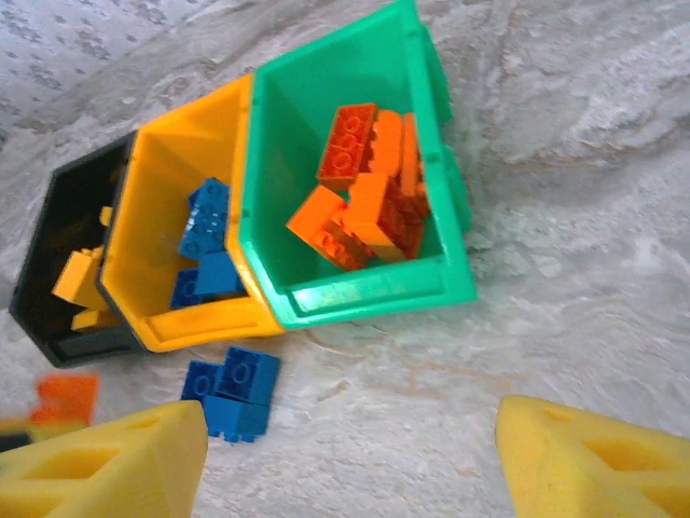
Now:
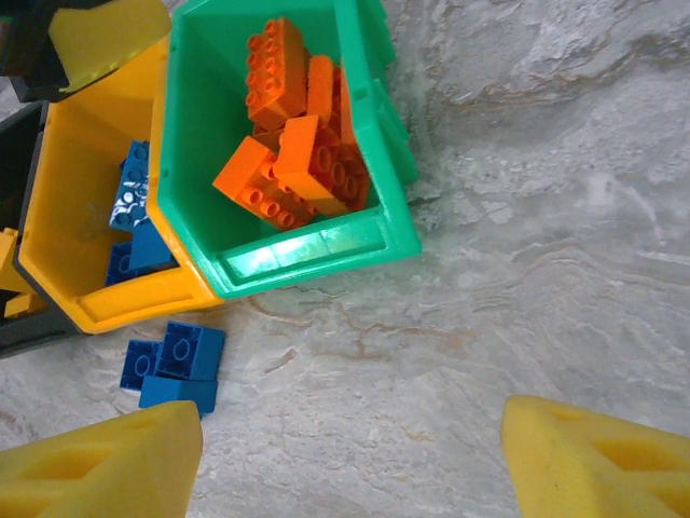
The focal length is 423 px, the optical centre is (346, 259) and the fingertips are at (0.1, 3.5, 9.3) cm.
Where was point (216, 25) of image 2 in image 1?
[294, 82]
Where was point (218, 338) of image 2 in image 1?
[274, 365]
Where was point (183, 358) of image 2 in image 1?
[243, 382]
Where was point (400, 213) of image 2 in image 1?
[461, 263]
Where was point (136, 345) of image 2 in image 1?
[196, 366]
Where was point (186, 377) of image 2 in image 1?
[245, 400]
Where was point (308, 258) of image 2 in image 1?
[370, 297]
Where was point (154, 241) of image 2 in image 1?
[221, 270]
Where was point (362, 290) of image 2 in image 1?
[415, 330]
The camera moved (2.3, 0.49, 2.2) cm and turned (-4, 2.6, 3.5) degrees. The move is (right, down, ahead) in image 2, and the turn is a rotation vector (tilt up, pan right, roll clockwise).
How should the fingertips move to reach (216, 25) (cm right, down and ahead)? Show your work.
Same point in image 1: (294, 82)
Lens distortion: small
Without the rotation = (294, 82) rotated by (4, -2.6, -3.5) degrees = (260, 49)
Shift in x = 260 - 216 = 44 px
Pixels from centre = 260 - 346 = -86 px
Depth = (focal length * move right - pixels from centre * move ahead) / shift = (423 * 2.3 - (-86) * 2.2) / 44 = (972.9 - (-189.2)) / 44 = 1162.1 / 44 = 26.4 cm
Right of the camera ~ -8.2 cm
Down from the camera ~ -14.8 cm
Offset = (right, down, depth) - fingertips = (-8.2, -14.8, 26.4) - (0.1, 3.5, 9.3) = (-8.3, -18.3, 17.1) cm
Between the fingers? no
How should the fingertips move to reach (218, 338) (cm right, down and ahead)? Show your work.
Same point in image 1: (274, 365)
Lens distortion: small
Without the rotation = (274, 365) rotated by (4, -2.6, -3.5) degrees = (261, 340)
Shift in x = 261 - 218 = 43 px
Pixels from centre = 261 - 346 = -85 px
Depth = (focal length * move right - pixels from centre * move ahead) / shift = (423 * 2.3 - (-85) * 2.2) / 43 = (972.9 - (-187)) / 43 = 1159.9 / 43 = 27.0 cm
Right of the camera = (x - centre x) * depth / focal length = (218 - 346) * 27.0 / 423 = -8.2 cm
Down from the camera = (y - centre y) * depth / focal length = (338 - 259) * 27.0 / 423 = 5.0 cm
Offset = (right, down, depth) - fingertips = (-8.2, 5.0, 27.0) - (0.1, 3.5, 9.3) = (-8.3, 1.5, 17.7) cm
Between the fingers? no
